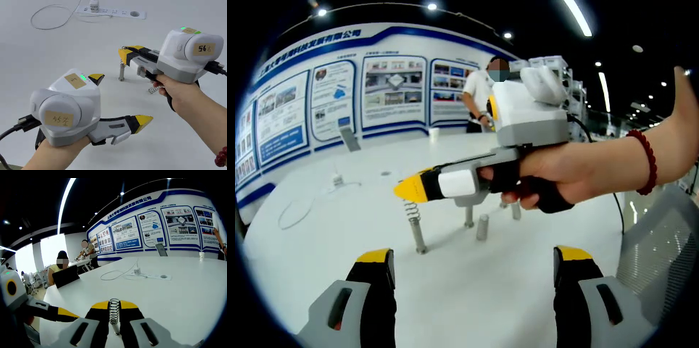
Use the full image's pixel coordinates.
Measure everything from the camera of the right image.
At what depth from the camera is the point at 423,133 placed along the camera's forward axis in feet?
7.30

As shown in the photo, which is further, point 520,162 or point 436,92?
point 436,92

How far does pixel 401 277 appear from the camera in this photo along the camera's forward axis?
14.8 centimetres

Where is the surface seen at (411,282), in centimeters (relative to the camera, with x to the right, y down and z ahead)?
(-7.2, 12.7, 14.5)

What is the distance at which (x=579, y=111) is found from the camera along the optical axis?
98.60 inches

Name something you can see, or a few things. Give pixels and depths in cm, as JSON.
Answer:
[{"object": "pin", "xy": [420, 238], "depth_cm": 17.9}]

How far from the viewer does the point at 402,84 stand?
171.3cm

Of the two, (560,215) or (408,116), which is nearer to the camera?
(560,215)

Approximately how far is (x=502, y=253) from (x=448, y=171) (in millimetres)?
149

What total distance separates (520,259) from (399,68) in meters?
2.40

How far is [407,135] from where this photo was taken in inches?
81.69

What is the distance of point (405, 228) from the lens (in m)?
0.24

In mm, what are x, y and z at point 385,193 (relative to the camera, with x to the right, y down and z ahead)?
(-212, 38, 338)

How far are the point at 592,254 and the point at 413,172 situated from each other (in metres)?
0.51

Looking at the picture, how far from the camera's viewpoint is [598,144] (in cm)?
10.1

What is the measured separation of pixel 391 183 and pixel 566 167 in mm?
416

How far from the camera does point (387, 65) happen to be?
1.44m

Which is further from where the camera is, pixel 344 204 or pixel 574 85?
pixel 574 85
